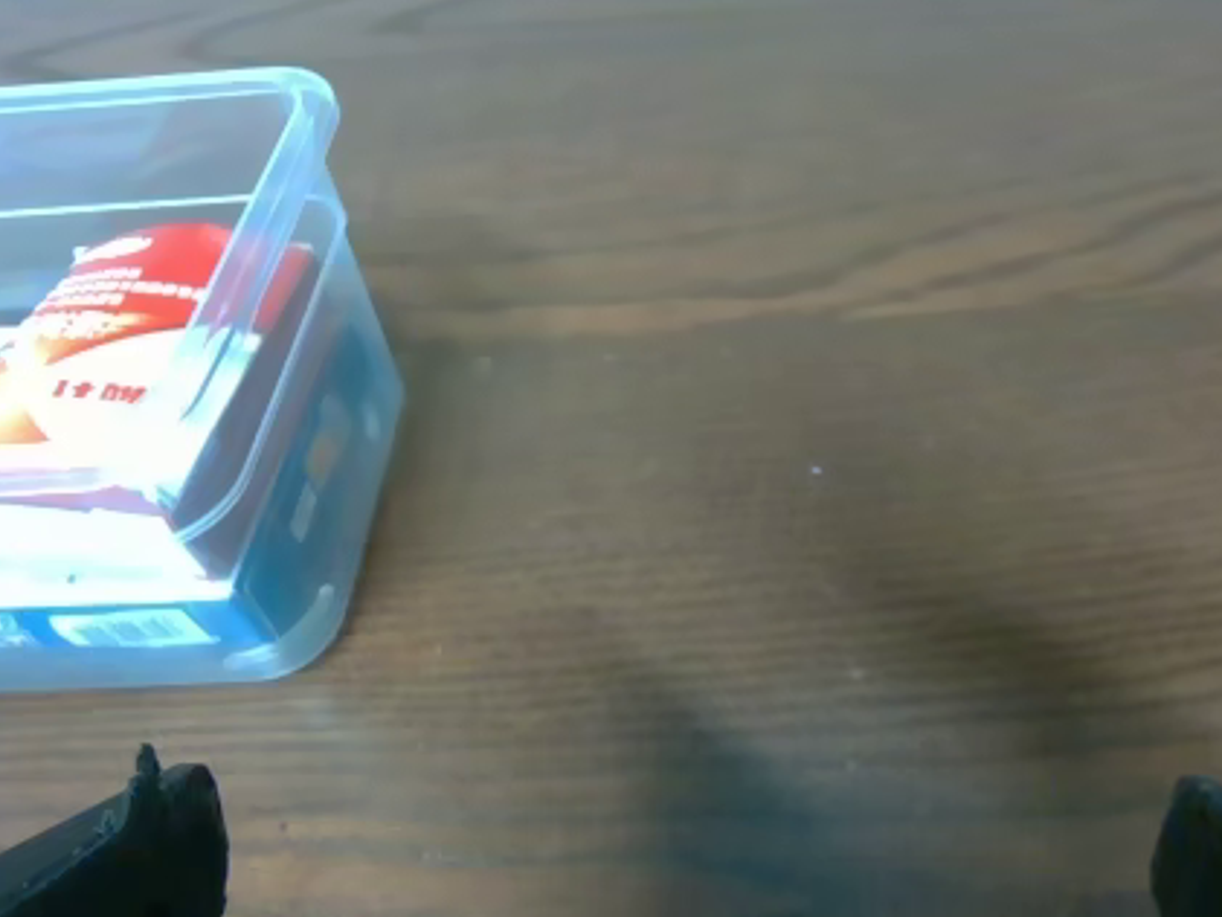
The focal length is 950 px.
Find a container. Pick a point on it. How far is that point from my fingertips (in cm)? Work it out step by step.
Where the fingertips would meet: at (686, 849), depth ≈ 9.5 cm
Container: at (62, 523), depth ≈ 20.5 cm
Ahead = object depth - fingertip depth = 20.5 - 9.5 = 11.0 cm
Right of the fingertips ≈ -13.7 cm
Down from the fingertips ≈ -3.0 cm
Straight-line distance = sqrt(ahead^2 + right^2 + down^2) = sqrt(11.0^2 + (-13.7)^2 + (-3.0)^2) = 17.8 cm
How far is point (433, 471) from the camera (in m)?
0.280
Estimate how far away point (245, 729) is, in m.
0.233
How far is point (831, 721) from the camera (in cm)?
22.2
